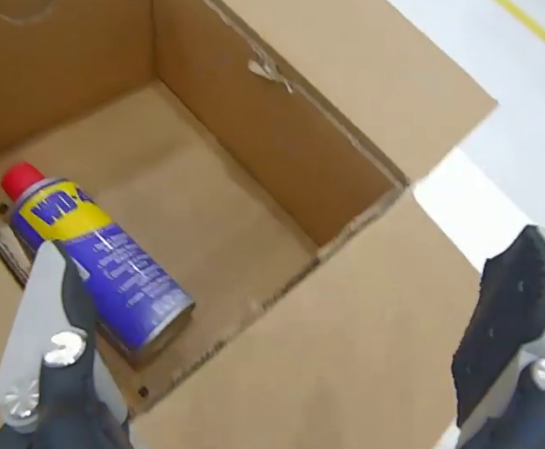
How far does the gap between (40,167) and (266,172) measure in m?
0.221

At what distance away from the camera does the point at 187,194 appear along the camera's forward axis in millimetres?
429

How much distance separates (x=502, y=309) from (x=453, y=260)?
0.663 ft

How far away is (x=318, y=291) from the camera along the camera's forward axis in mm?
250

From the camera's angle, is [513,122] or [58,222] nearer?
[58,222]

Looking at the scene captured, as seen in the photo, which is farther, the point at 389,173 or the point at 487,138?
the point at 487,138

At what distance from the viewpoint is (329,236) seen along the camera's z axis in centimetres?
40.9

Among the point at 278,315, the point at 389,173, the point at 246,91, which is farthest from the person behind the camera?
the point at 246,91

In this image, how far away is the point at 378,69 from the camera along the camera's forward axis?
0.326 meters

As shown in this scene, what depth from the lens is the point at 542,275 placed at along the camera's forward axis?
0.274 feet

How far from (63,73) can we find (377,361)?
373 millimetres

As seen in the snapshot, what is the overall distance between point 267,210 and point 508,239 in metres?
0.303

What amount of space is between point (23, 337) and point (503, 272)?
0.370ft

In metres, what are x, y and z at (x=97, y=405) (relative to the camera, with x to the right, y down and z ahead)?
(-0.036, 0.037, 0.084)

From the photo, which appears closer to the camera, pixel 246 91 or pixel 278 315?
pixel 278 315

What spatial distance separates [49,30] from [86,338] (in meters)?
0.348

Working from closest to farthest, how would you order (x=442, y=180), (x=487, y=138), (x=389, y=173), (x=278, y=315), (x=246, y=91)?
1. (x=278, y=315)
2. (x=389, y=173)
3. (x=246, y=91)
4. (x=442, y=180)
5. (x=487, y=138)

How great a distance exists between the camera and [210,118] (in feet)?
1.482

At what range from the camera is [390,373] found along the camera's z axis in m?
0.243

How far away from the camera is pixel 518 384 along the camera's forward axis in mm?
74

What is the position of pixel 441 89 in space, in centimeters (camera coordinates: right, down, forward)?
(13.4, -10.9, 32.7)

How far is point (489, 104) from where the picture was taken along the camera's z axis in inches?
12.96

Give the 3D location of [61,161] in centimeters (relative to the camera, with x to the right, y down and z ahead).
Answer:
(-21.2, -6.2, 41.7)
